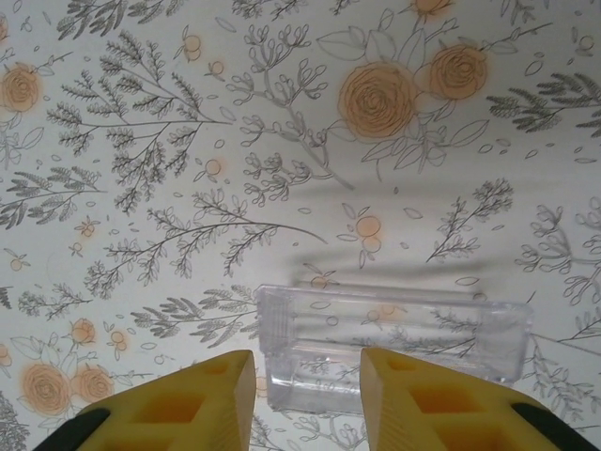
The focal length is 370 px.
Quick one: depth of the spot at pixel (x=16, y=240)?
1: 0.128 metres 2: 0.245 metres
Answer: 2: 0.245 metres
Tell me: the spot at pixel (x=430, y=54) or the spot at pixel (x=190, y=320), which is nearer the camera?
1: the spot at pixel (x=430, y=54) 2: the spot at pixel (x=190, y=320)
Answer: 1: the spot at pixel (x=430, y=54)
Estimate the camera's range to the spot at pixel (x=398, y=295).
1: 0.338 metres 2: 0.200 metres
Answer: 2: 0.200 metres
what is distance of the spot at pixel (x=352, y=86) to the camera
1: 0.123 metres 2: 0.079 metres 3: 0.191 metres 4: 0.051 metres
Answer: 3: 0.191 metres
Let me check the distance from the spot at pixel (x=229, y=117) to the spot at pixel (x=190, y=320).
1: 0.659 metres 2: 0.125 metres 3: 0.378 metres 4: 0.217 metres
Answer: 2: 0.125 metres
